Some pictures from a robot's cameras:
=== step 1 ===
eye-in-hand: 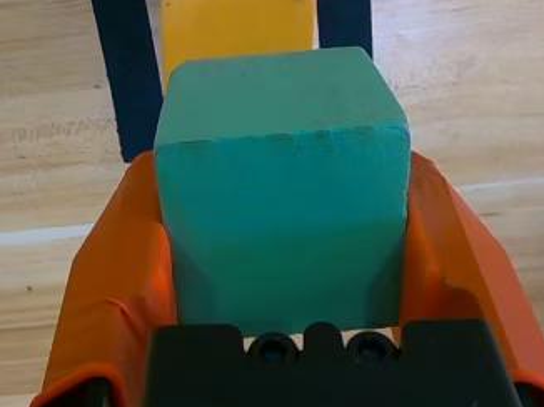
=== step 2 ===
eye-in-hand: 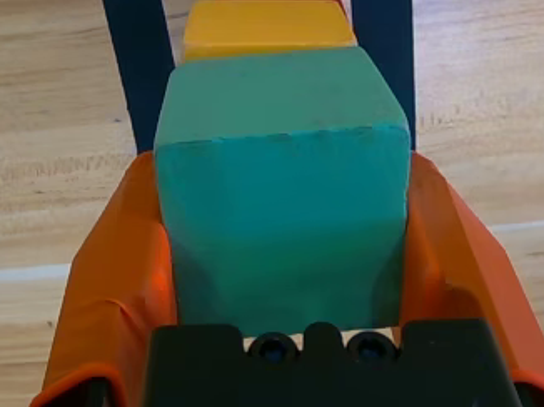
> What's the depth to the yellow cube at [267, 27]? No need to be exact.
16 centimeters
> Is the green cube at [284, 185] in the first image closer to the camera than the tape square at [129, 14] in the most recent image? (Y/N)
Y
